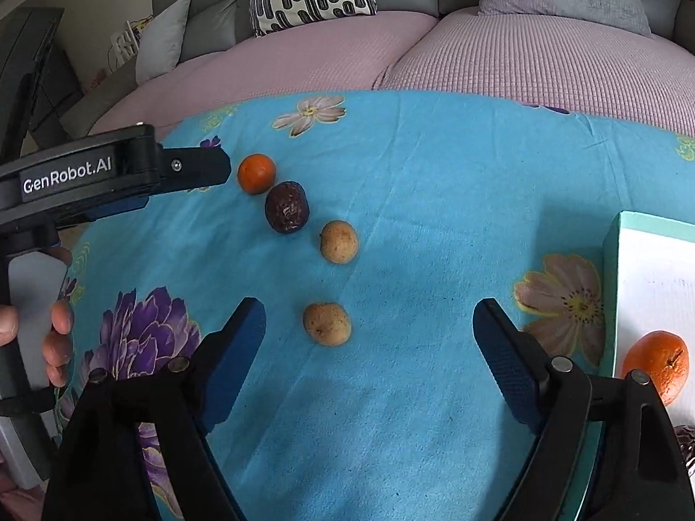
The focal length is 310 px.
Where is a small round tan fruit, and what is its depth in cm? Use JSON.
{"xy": [327, 324], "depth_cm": 14.6}
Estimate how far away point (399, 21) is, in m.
0.61
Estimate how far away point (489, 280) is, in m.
0.16
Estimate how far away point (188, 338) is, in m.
0.17
